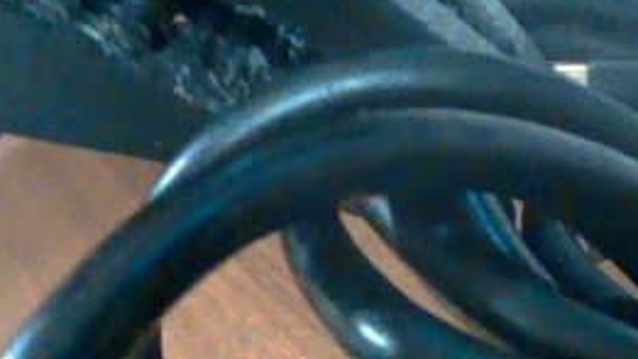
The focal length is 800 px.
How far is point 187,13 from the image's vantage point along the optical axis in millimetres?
84

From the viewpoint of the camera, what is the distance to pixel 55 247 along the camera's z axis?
0.596 meters

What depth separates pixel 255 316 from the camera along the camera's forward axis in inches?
17.03

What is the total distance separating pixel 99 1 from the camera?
0.082 m

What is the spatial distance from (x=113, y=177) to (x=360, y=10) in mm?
585

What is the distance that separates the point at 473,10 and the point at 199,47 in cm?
3.0

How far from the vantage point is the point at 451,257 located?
7.1cm

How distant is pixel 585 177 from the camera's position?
0.067m

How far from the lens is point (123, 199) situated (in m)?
0.605

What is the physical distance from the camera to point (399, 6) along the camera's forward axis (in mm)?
80

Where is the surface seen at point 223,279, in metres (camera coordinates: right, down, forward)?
(-0.054, 0.059, 0.472)

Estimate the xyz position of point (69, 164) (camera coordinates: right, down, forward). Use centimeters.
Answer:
(-20.8, -1.1, 69.9)

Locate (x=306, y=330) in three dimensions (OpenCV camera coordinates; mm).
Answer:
(-5, 78, 405)

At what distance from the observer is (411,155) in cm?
6.3
